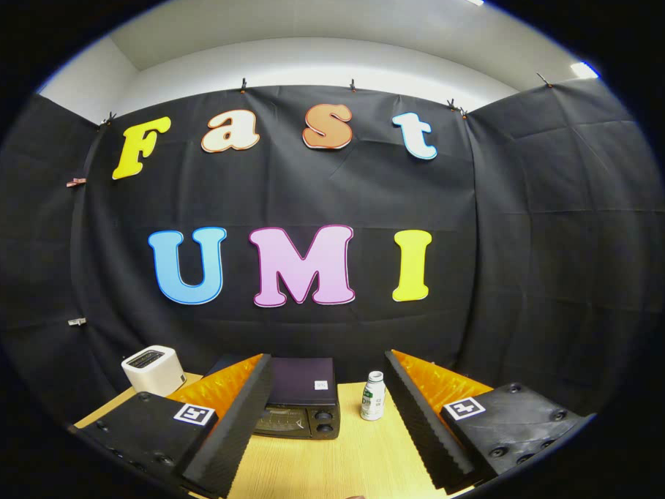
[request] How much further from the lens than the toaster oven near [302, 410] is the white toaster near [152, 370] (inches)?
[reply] 2.9 inches
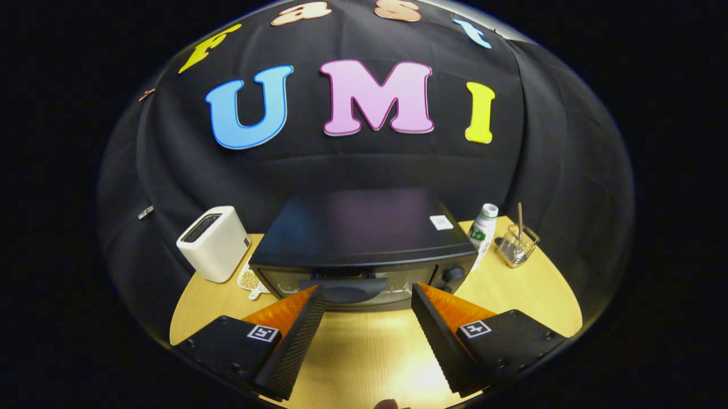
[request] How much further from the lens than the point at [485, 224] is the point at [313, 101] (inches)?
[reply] 6.5 inches
